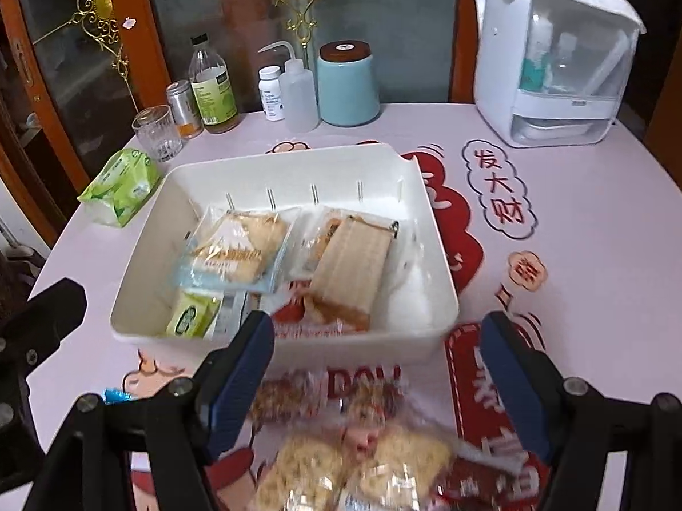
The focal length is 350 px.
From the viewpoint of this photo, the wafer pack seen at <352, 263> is 321 millimeters away.
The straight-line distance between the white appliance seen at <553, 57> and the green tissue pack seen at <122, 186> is 715 millimeters.
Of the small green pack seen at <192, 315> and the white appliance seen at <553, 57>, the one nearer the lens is the small green pack.
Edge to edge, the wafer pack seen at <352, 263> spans 60 millimeters.
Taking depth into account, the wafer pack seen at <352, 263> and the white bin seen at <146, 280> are 223 millimeters apart.
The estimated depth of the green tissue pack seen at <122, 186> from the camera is 454 millimeters.
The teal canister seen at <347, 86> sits 542 millimeters from the camera.
